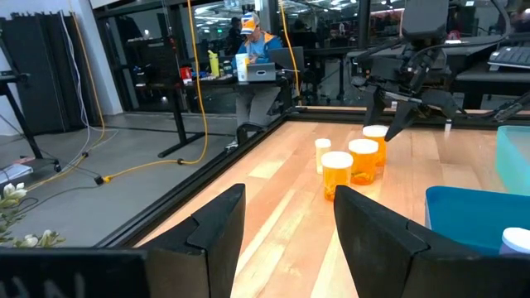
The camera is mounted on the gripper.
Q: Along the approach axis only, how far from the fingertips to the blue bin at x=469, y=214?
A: 156 millimetres
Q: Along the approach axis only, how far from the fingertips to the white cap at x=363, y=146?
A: 310 millimetres
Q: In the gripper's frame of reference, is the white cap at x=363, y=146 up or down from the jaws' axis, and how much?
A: down 83 millimetres
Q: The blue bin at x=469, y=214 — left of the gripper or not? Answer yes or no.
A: no
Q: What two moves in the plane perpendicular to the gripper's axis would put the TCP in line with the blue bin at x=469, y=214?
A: right 213 millimetres, then down 110 millimetres
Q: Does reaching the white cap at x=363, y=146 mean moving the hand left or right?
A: right
